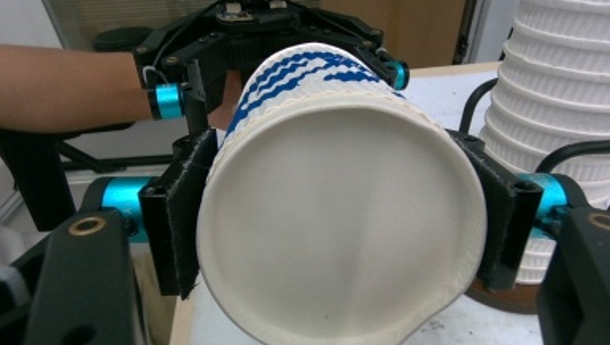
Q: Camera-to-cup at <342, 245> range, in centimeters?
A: Approximately 8.0cm
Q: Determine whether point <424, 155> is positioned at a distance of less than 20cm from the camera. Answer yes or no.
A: Yes
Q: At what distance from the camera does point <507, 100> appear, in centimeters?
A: Approximately 19.3cm
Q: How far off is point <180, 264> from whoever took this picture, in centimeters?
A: Approximately 7.9cm
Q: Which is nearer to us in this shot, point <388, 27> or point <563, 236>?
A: Point <563, 236>
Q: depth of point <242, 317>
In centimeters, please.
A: Approximately 8.6cm
